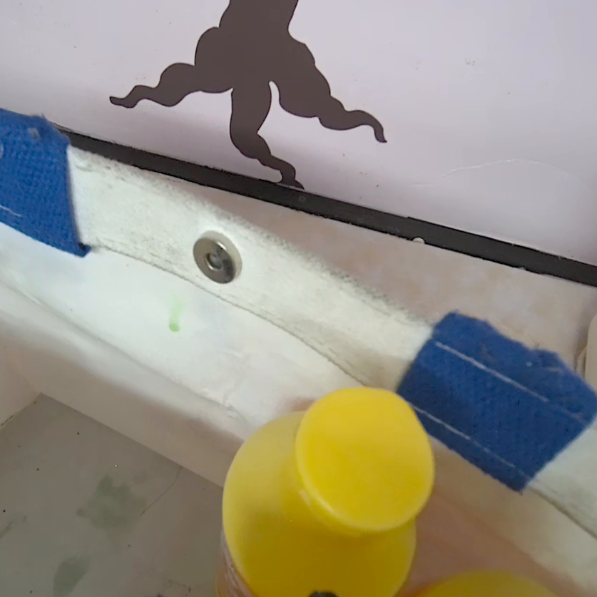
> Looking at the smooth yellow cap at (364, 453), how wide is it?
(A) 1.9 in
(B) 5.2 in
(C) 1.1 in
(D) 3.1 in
(C) 1.1 in
